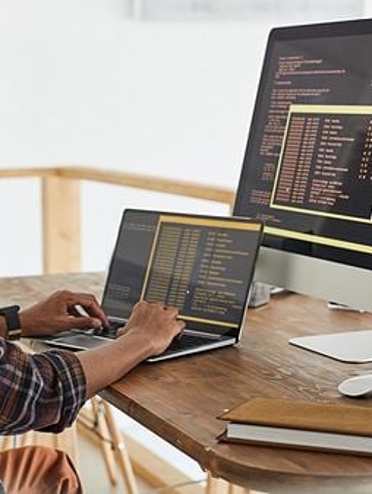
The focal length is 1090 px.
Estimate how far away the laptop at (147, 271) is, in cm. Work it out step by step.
Edge pixels: (45, 340), (240, 339)
Actual size: about 28.1 cm
Apparent size = sqrt((240 - 45)^2 + (340 - 339)^2) = 195 px
Distance from the camera = focal length * actual size / apparent size = 1090 * 28.1 / 195 = 157.1 cm
